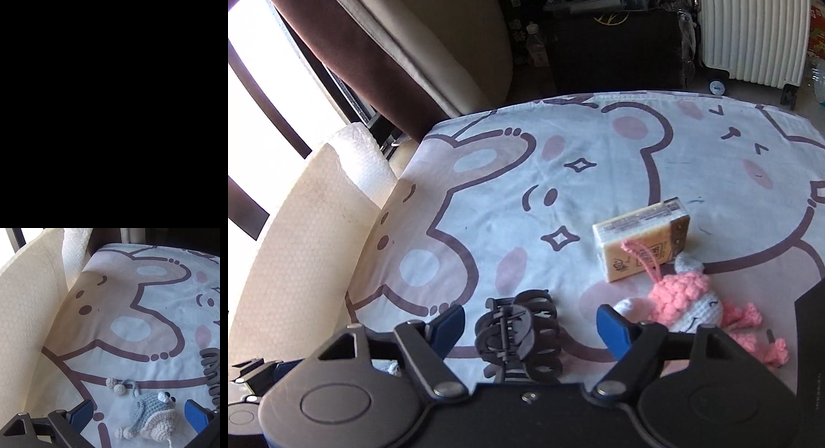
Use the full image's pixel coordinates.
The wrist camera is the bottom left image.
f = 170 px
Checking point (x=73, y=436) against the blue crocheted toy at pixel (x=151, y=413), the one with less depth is point (x=73, y=436).
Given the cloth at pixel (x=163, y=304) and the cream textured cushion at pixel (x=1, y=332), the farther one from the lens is the cloth.
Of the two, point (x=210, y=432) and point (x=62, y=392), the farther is point (x=62, y=392).
